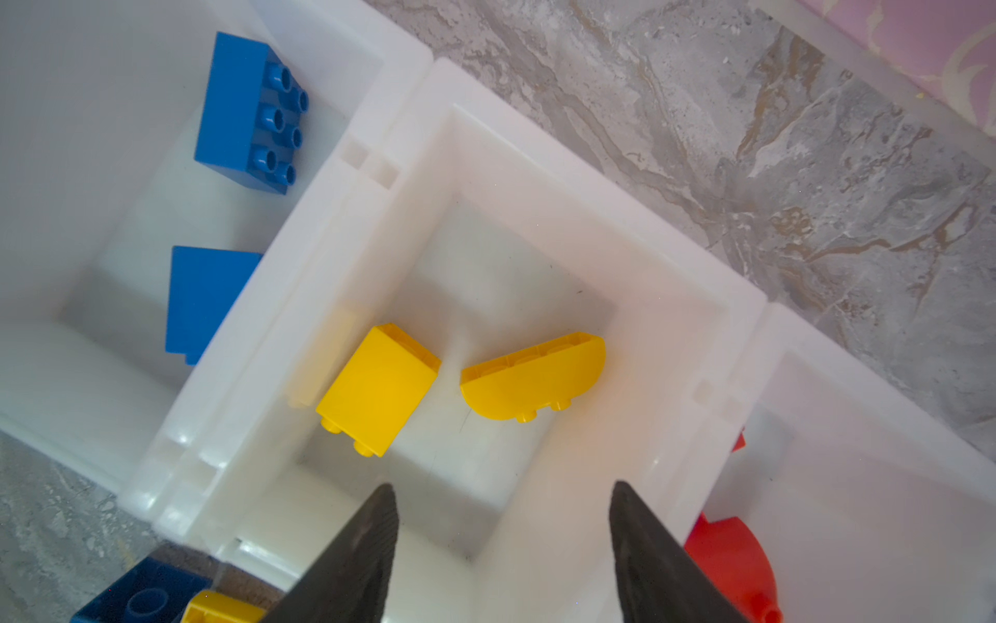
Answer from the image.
relative position of the side-lying blue brick seen at (250, 137) wrt fingertips in gripper coords
Use centimetres. A rough figure will do. Reply in plain English. Answer: 10 cm to the left, 8 cm up and 8 cm forward in the gripper frame.
Lateral offset direction of the yellow lego seen at (378, 390) relative to the TCP: left or right? Tell me briefly. Answer: Left, that's it.
How far forward along the gripper's axis does the yellow lego seen at (378, 390) sit relative to the gripper's fingertips? Use centimetres. A rough figure will do. Tell me briefly. Answer: 5 cm along the approach axis.
